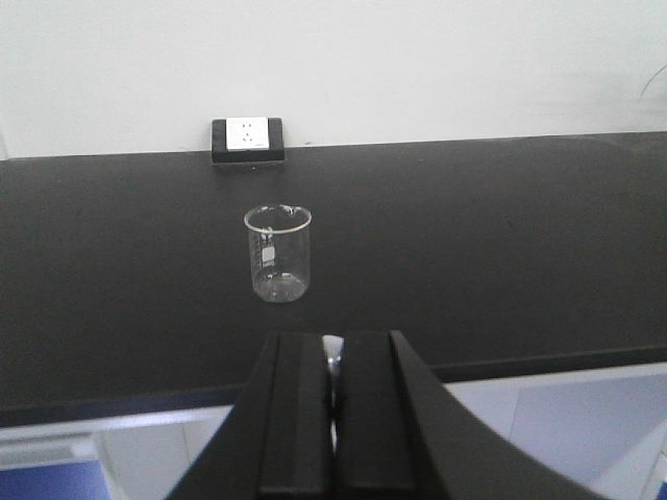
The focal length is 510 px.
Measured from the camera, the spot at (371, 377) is 10 centimetres away.
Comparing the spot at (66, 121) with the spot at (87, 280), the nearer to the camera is the spot at (87, 280).
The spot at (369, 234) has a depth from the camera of 72 centimetres.
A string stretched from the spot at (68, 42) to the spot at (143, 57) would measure 13 centimetres.
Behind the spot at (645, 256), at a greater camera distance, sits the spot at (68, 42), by 31 centimetres.
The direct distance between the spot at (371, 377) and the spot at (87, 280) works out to 59 centimetres.
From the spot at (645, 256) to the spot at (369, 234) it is 35 centimetres.
